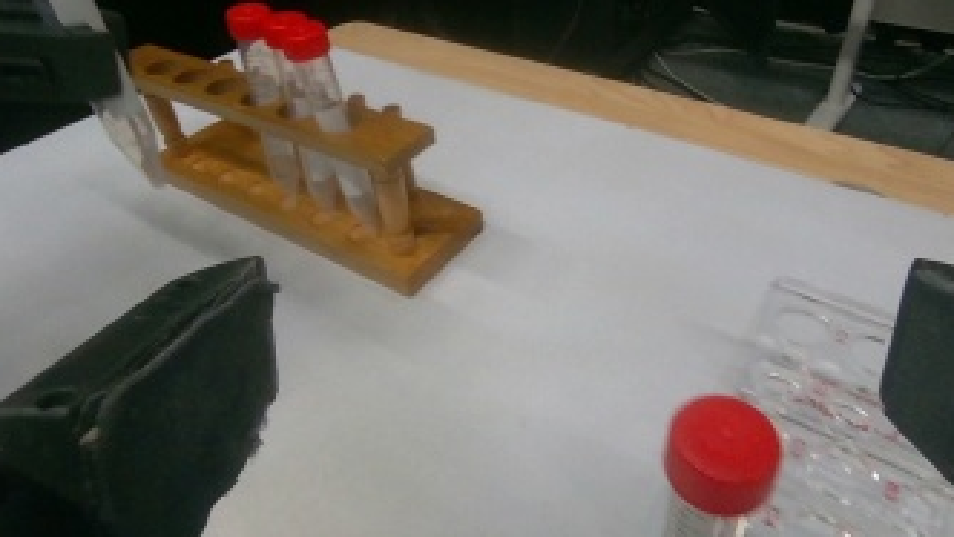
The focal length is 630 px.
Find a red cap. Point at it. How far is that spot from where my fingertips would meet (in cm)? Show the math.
Where the fingertips would meet: at (563, 282), depth ≈ 11.2 cm
Red cap: at (722, 443), depth ≈ 11.6 cm
Ahead = object depth - fingertip depth = 11.6 - 11.2 = 0.4 cm
Right of the fingertips ≈ 3.0 cm
Down from the fingertips ≈ 3.0 cm
Distance = √(ahead² + right² + down²) = √(0.4² + 3.0² + 3.0²) = 4.3 cm
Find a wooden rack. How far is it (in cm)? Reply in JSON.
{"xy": [216, 167], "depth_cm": 41.7}
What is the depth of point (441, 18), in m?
1.706
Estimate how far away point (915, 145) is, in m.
1.493
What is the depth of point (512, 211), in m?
0.383
